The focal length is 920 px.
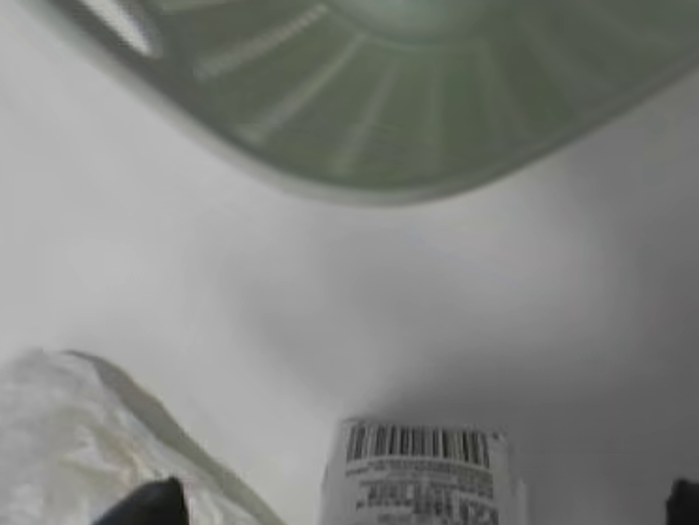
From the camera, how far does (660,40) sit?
0.400 feet

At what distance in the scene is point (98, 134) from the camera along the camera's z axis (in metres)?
0.21

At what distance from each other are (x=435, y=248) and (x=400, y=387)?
0.113 ft

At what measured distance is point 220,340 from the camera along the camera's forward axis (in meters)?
0.22

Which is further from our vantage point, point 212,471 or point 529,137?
point 212,471

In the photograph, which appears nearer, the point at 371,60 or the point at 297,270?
the point at 371,60

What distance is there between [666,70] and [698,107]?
0.10 metres

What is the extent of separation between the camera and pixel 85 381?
21.5 cm

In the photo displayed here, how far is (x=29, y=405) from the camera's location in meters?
0.21

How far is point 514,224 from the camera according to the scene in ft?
0.67

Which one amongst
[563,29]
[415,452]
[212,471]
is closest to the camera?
[563,29]

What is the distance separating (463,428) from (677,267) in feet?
0.20

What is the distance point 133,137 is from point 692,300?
0.13 m

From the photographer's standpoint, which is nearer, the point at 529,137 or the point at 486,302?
the point at 529,137

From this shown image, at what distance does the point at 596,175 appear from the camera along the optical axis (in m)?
0.20

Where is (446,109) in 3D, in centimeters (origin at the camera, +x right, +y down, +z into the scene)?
(1.6, -2.5, 15.1)

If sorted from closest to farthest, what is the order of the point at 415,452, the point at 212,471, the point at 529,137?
1. the point at 529,137
2. the point at 415,452
3. the point at 212,471

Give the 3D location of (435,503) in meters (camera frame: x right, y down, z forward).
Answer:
(0.017, 0.047, 0.176)

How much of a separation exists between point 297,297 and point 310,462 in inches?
1.64

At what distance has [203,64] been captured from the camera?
127 mm

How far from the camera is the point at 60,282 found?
0.22 m

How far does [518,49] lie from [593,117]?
2.73 inches

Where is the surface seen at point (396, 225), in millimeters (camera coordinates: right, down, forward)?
(11, -8, 207)
